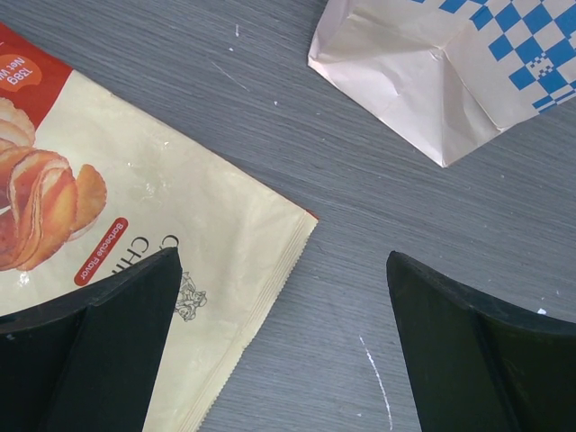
### Give the depth of pixel (476, 107) relative to the camera.
[A] 0.248 m
[B] 0.113 m
[C] 0.051 m
[D] 0.023 m
A

### How do pixel (524, 141) and pixel (328, 76) compare, which is closer to the camera?
[A] pixel (328, 76)
[B] pixel (524, 141)
A

### Please identify which of pixel (398, 139) and pixel (534, 60) is nearest the camera.
[A] pixel (534, 60)
[B] pixel (398, 139)
A

### From where the camera is, is pixel (283, 83) the more distant one compared to pixel (125, 231)?
[A] No
[B] Yes
B

### Checking: how far is pixel (476, 107) from pixel (398, 139)?
[A] 0.015 m
[B] 0.157 m
[C] 0.072 m
[D] 0.033 m
C

### Estimate how far pixel (125, 231) lies from pixel (524, 141) in the physical scene.
[A] 0.367 m
[B] 0.545 m
A

### Compute the norm of the vector from pixel (534, 60) to pixel (283, 83).
[A] 0.321 m
[B] 0.173 m
B

